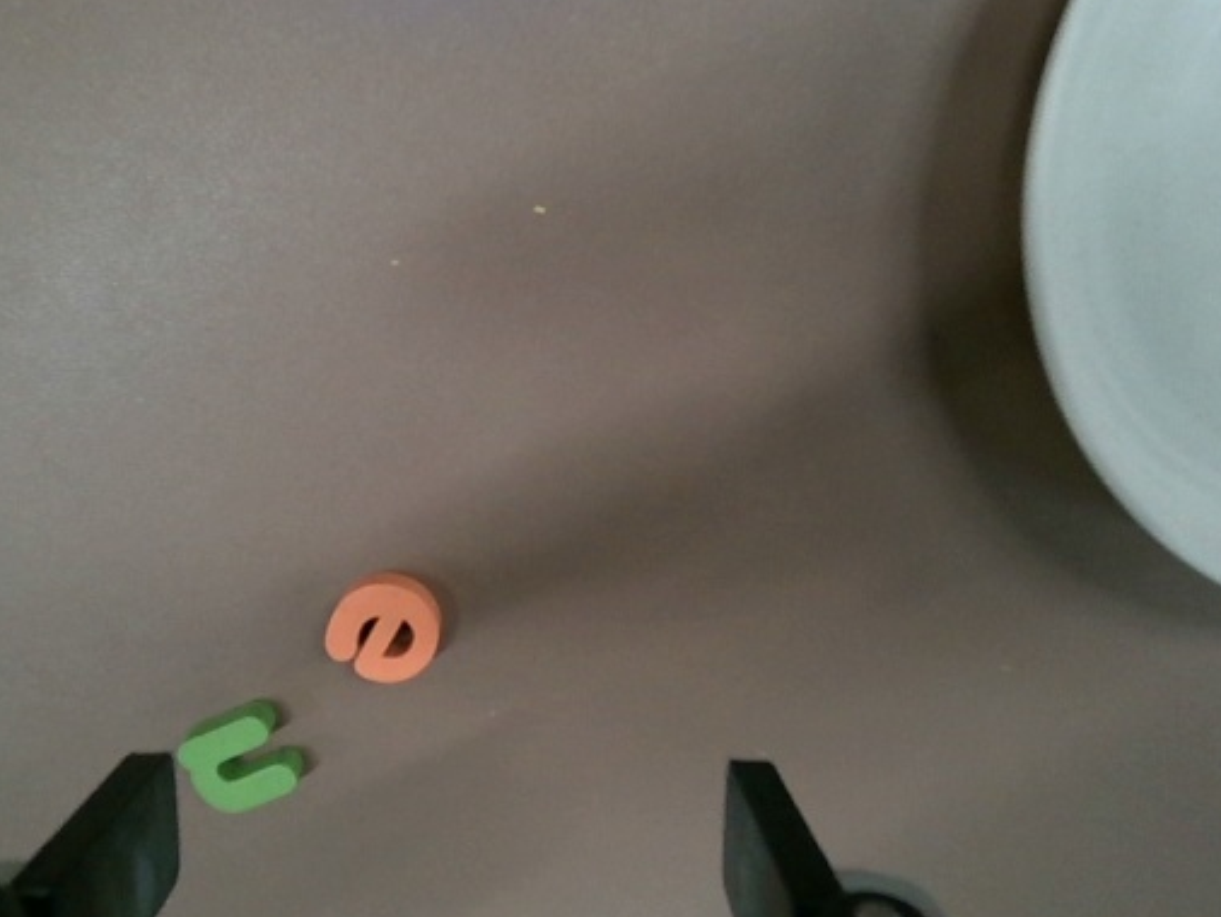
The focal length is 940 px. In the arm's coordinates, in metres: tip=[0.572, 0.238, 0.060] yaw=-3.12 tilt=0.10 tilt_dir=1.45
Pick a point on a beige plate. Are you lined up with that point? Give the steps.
Beige plate: pixel (1190, 269)
Going straight down, the gripper lands at: (476, 628)
Gap right in the image ~ 0.157 m
Gap up in the image ~ 0.085 m
Image right, in the arm's axes = (cos(yaw), sin(yaw)) = (cos(-3.12), sin(-3.12)) = (-1.000, -0.022)
Image up, in the arm's axes = (-sin(yaw), cos(yaw)) = (0.022, -1.000)
Move = gap right * image right + gap up * image up = 0.157 * (-1.000, -0.022) + 0.085 * (0.022, -1.000) = (-0.155, -0.088) m
Target = tip + move = (0.572, 0.238) + (-0.155, -0.088) = (0.417, 0.150) m
Length of the move = sqrt((-0.155)**2 + (-0.088)**2) = 0.178 m
Lined up (within 0.02 m)? 0.178 >= 0.02, so no
